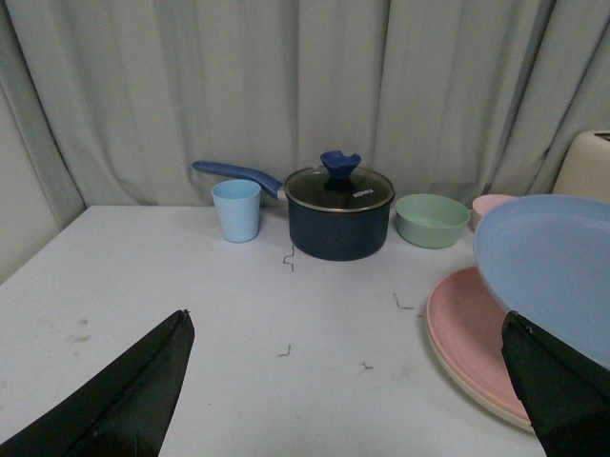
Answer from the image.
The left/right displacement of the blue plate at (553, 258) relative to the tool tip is twenty-five centimetres to the right.
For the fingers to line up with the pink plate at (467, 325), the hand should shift eighteen centimetres to the right.
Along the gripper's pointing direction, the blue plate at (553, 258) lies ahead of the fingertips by twenty-five centimetres.
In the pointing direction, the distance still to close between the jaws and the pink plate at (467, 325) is twenty-five centimetres.
